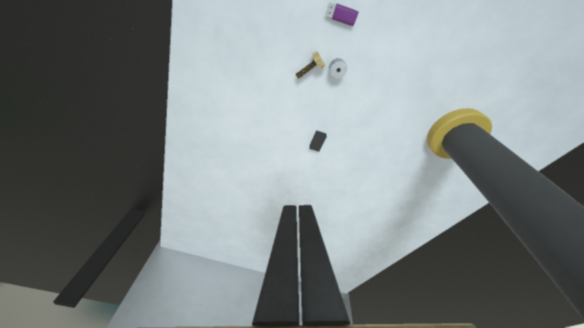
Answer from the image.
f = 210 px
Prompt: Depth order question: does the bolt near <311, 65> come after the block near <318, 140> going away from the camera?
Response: no

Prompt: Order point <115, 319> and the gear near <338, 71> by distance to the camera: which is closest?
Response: the gear near <338, 71>

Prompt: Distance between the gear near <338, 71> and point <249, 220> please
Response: 42.6cm

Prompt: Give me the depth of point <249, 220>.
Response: 56.4cm

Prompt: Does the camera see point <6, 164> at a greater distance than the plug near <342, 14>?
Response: yes

